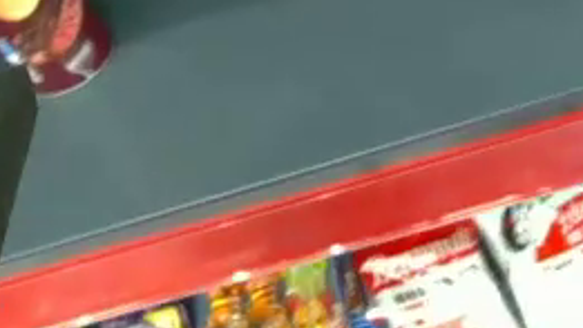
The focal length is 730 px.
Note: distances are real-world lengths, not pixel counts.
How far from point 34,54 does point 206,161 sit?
0.411 feet

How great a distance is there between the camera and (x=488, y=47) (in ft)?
1.271

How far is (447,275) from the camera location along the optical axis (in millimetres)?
717

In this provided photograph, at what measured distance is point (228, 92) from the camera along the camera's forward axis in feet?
1.368

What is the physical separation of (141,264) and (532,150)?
206mm

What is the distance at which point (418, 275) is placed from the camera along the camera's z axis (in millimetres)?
725

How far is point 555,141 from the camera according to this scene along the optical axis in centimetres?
35.9

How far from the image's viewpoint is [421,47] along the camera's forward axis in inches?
15.75

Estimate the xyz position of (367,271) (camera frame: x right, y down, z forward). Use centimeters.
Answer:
(7.6, 10.8, 74.3)

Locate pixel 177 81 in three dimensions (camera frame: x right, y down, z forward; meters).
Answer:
(-0.068, -0.050, 0.434)

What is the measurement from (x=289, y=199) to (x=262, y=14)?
0.450ft

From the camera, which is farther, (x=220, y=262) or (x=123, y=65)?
(x=123, y=65)

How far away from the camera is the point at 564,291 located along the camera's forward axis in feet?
2.303

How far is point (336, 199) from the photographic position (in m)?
0.367

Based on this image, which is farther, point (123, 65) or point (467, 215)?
point (123, 65)

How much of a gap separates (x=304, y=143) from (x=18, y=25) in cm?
17.5

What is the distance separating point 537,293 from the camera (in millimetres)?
705

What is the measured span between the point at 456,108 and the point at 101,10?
0.258 meters

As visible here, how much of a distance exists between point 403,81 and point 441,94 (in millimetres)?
23

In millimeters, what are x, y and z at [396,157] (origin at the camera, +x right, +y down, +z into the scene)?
(52, -3, 365)
